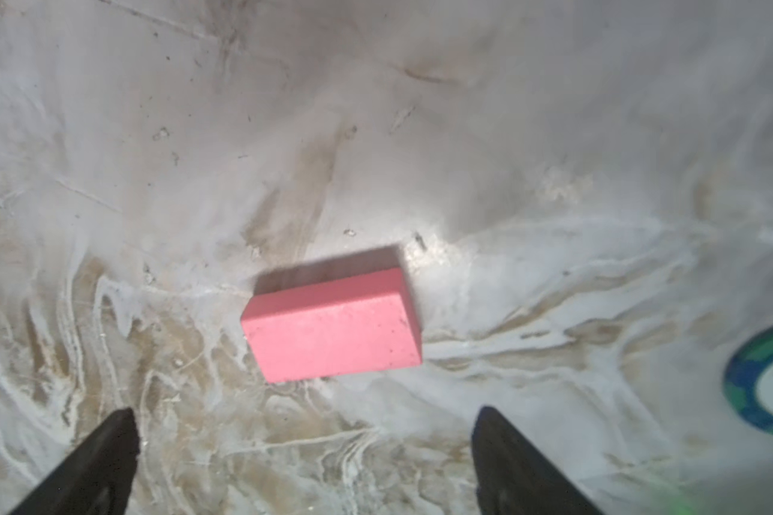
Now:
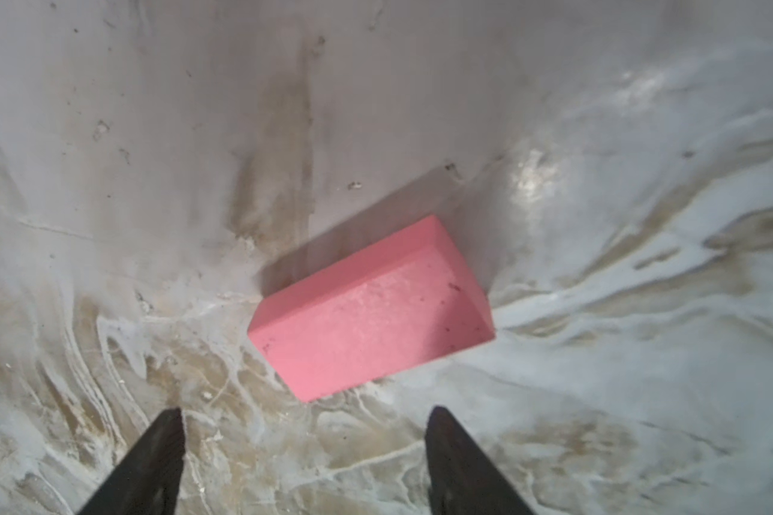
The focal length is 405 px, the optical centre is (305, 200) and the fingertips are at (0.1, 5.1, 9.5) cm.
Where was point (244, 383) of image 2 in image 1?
[214, 358]
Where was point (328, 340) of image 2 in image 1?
[302, 339]
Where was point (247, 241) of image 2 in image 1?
[254, 249]
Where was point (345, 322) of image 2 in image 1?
[319, 329]
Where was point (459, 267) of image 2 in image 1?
[409, 309]
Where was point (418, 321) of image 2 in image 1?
[372, 340]
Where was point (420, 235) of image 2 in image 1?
[389, 280]
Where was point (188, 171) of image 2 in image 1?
[224, 185]
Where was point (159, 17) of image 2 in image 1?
[239, 73]
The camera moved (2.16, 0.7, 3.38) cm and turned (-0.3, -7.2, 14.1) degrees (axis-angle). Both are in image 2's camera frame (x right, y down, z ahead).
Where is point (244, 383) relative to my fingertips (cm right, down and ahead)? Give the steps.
Match in image 1: (214, 358)
Lens distortion: small
Corrected for the turn = (214, 358) rotated by (0.3, 7.2, -14.1) degrees = (306, 364)
Disparity in x = 306 − 244 = 62 px
Pixels from centre = 306 − 305 = 1 px
Depth = (focal length × move right − pixels from centre × move ahead) / disparity = (405 × 2.16 − 1 × 3.38) / 62 = (874.8 − 3.38) / 62 = 871.42 / 62 = 14.1 cm
Right of the camera ≈ -2.1 cm
Down from the camera ≈ 5.9 cm
Offset = (right, down, depth) − fingertips = (-2.1, 5.9, 14.1) − (0.1, 5.1, 9.5) = (-2.2, 0.8, 4.6) cm
Between the fingers? no
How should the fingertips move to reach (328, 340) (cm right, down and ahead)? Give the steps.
Match in image 1: (302, 339)
Lens distortion: small
Corrected for the turn = (302, 339) rotated by (0.3, 7.2, -14.1) degrees = (387, 329)
Disparity in x = 387 − 328 = 59 px
Pixels from centre = 387 − 305 = 82 px
Depth = (focal length × move right − pixels from centre × move ahead) / disparity = (405 × 2.16 − 82 × 3.38) / 59 = (874.8 − 277.16) / 59 = 597.64 / 59 = 10.1 cm
Right of the camera ≈ 0.6 cm
Down from the camera ≈ 3.2 cm
Offset = (right, down, depth) − fingertips = (0.6, 3.2, 10.1) − (0.1, 5.1, 9.5) = (0.5, -1.9, 0.6) cm
Between the fingers? maybe
